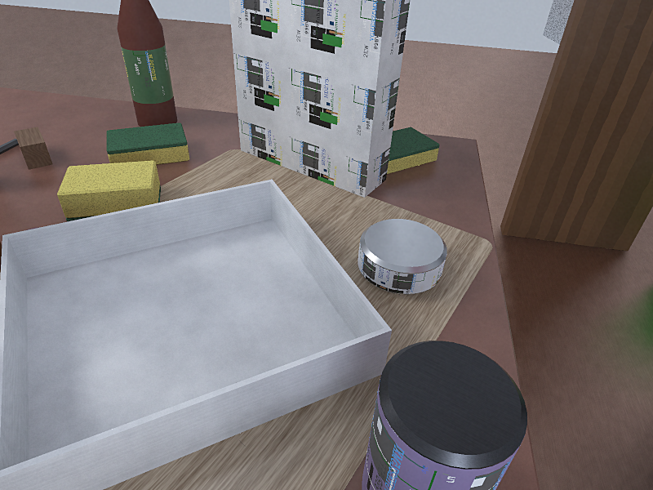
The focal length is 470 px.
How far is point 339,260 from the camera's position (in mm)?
488

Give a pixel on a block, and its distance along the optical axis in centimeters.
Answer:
(33, 148), 59.8 centimeters

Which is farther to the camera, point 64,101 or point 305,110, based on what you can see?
point 64,101

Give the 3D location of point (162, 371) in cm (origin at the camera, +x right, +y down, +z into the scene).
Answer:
(-12.8, 9.8, 36.7)

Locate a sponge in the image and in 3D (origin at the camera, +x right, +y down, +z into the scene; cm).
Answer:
(148,144), at (-23.3, -13.2, 61.5)

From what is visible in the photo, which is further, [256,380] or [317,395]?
[317,395]

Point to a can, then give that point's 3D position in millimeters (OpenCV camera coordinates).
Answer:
(402, 256), at (71, 11, 441)

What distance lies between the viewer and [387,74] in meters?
0.511

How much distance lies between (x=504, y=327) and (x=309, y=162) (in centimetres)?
31.6

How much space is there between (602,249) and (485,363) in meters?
2.000

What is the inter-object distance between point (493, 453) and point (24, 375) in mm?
330

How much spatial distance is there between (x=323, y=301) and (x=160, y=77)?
0.450 metres

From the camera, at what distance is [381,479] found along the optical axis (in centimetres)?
25.5

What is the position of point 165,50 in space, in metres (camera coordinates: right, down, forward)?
(-0.231, -0.279, 0.676)

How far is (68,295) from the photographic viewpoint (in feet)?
1.405

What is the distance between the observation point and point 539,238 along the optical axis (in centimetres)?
197.9

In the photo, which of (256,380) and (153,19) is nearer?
(256,380)

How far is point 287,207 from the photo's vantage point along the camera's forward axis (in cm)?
47.5

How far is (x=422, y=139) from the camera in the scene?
667 mm

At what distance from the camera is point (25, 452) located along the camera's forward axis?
0.306 meters
